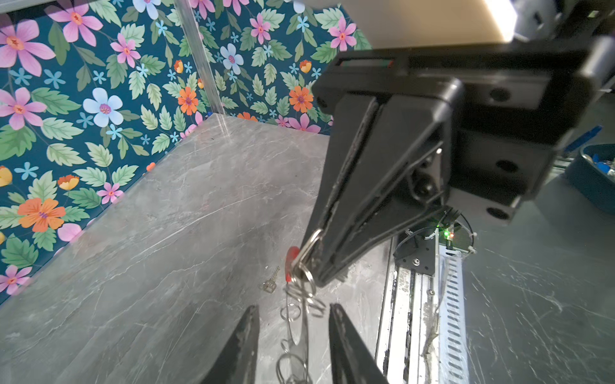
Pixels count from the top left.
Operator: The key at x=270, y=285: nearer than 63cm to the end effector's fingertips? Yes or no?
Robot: yes
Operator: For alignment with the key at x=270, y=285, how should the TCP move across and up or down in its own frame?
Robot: left 4.5cm / down 25.3cm
